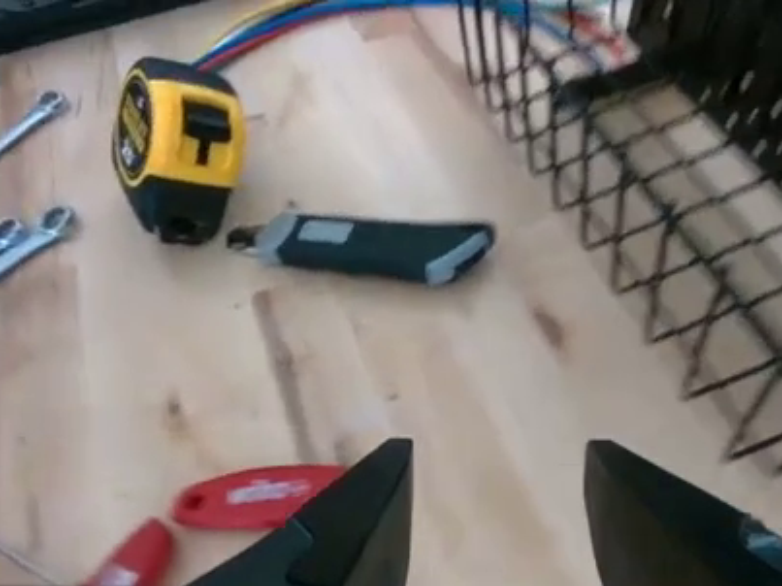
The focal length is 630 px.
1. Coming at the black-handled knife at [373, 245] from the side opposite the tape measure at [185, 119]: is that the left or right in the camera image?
right
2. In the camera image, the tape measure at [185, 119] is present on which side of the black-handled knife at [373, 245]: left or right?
left
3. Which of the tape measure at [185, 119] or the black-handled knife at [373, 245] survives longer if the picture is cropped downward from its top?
the black-handled knife
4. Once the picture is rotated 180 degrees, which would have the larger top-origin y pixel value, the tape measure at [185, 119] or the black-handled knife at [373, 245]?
the tape measure
